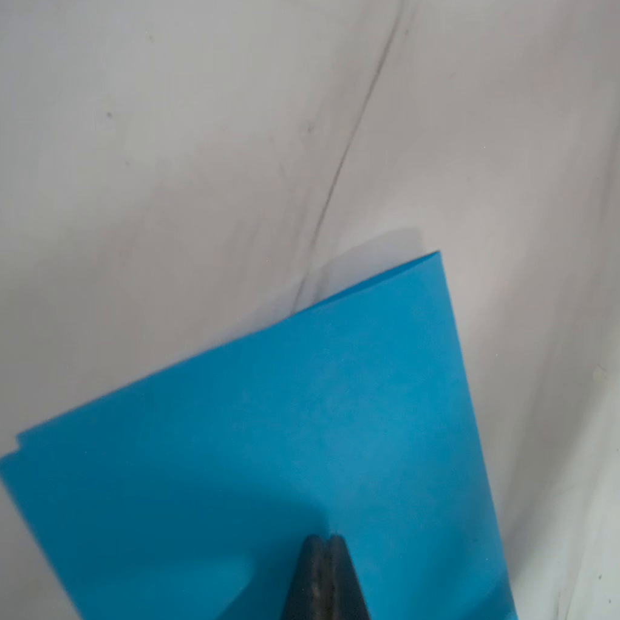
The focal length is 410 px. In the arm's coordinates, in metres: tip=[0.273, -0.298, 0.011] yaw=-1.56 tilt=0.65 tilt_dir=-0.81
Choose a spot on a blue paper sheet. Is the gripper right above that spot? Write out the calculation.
Blue paper sheet: at (307, 429)
Where the gripper would land: (312, 557)
Gap right in the image ≈ -0.002 m
Gap up in the image ≈ 0.030 m
Image right, in the arm's axes = (cos(yaw), sin(yaw)) = (cos(-1.56), sin(-1.56)) = (0.011, -1.000)
Image up, in the arm's axes = (-sin(yaw), cos(yaw)) = (1.000, 0.011)
Move = gap right × image right + gap up × image up = -0.002 × (0.011, -1.000) + 0.030 × (1.000, 0.011) = (0.030, 0.002) m
New position = tip + move = (0.273, -0.298) + (0.030, 0.002) = (0.303, -0.296) m
Distance to move = √(0.030² + 0.002²) = 0.030 m
Lined up (within 0.02 m)? 0.030 ≥ 0.02, so no
